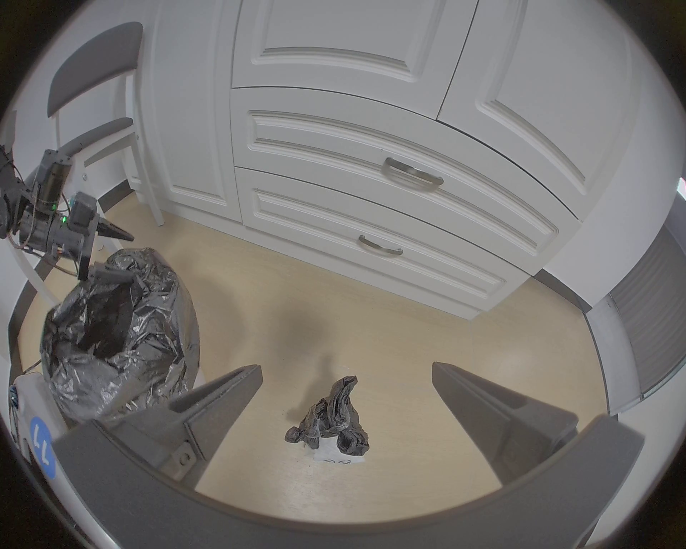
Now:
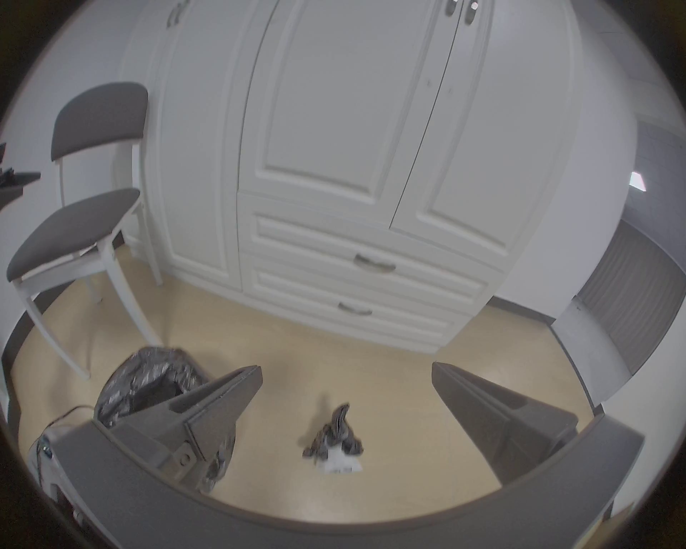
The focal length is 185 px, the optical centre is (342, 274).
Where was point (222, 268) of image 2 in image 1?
[219, 195]
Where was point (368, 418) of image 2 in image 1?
[383, 393]
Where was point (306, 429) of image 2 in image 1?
[298, 399]
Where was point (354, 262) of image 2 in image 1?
[384, 172]
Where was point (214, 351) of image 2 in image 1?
[204, 292]
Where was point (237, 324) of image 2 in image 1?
[235, 262]
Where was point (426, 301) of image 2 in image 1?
[478, 244]
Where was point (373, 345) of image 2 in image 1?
[399, 300]
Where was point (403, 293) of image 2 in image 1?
[449, 227]
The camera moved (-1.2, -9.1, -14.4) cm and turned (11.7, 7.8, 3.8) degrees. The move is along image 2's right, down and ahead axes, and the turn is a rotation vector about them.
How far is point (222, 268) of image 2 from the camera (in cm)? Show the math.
Match in image 1: (219, 195)
Lens distortion: too large to triangulate
Depth by eye ~ 57.8 cm
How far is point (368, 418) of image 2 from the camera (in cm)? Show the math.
Match in image 1: (383, 393)
Lens distortion: too large to triangulate
Depth by eye ~ 46.2 cm
